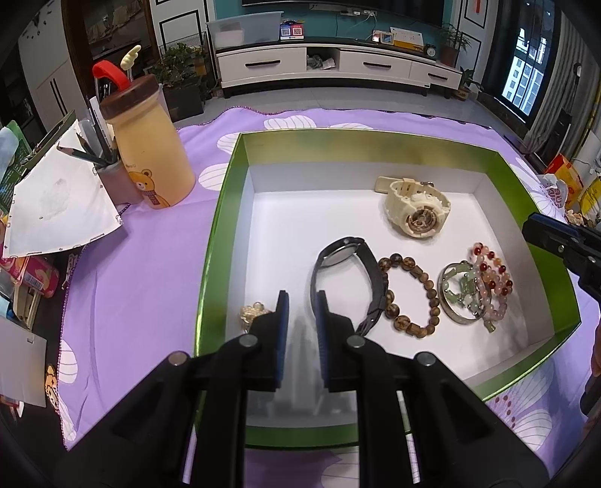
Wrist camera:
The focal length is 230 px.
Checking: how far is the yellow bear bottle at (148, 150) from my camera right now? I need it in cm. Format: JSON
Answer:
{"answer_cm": 17.3}
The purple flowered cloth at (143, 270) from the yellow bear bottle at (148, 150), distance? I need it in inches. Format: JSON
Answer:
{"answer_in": 4.5}
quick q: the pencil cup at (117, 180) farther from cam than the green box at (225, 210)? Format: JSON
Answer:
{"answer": true}
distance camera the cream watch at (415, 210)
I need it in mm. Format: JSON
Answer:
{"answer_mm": 174}
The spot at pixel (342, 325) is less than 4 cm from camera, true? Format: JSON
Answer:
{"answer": false}
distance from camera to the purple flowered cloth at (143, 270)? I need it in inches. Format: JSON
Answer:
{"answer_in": 7.2}
